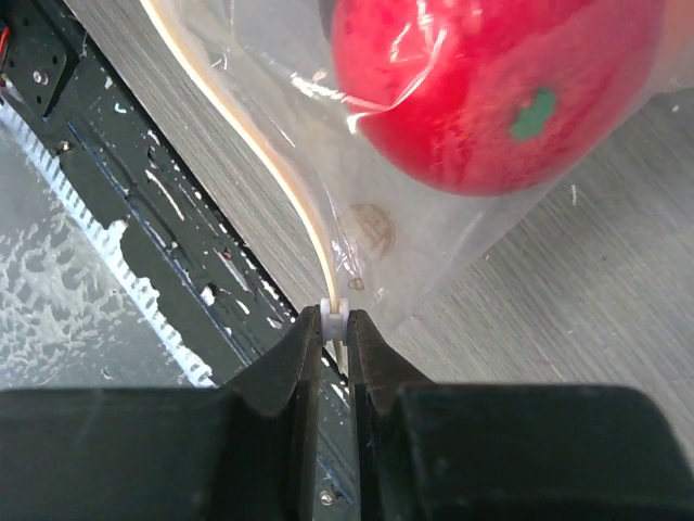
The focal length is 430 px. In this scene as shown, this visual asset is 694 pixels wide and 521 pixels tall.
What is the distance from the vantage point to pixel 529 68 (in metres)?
0.096

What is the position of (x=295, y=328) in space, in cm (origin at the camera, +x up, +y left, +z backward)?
(-1.8, 1.3, -12.1)

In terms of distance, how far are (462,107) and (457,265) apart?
0.468 feet

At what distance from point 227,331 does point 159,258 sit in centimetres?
8.0

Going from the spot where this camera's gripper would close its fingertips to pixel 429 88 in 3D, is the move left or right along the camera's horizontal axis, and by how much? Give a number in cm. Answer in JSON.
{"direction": "right", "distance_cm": 2.4}

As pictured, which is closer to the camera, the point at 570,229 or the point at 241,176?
the point at 570,229

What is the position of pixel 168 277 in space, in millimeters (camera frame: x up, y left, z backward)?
(-9, 138, -339)

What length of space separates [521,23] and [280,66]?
190mm

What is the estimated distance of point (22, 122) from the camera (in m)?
0.372

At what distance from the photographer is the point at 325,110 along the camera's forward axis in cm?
24.7

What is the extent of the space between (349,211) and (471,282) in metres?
0.081

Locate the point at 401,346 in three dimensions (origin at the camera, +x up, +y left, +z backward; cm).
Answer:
(-5.0, -3.8, -26.5)

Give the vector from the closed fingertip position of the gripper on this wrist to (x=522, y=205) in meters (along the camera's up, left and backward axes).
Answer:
(0.048, -0.093, -0.064)

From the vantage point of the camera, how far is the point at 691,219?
18.5cm

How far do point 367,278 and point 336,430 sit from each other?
120 mm

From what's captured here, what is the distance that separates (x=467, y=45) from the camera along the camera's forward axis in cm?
9.5

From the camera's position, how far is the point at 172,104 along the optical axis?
0.297 meters

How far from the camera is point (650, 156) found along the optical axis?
0.611 feet

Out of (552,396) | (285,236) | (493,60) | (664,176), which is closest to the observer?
(552,396)

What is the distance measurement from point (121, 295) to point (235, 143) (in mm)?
185

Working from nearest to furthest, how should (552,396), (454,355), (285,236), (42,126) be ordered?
1. (552,396)
2. (454,355)
3. (285,236)
4. (42,126)

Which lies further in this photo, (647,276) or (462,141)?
(647,276)

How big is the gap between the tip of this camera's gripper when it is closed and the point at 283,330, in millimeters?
161

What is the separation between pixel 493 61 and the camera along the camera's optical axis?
0.315ft

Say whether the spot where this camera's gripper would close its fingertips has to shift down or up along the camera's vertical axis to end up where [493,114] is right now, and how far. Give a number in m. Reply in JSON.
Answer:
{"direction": "up", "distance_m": 0.054}

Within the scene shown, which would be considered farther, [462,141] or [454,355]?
[454,355]

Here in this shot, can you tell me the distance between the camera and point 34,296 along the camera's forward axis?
0.435 m
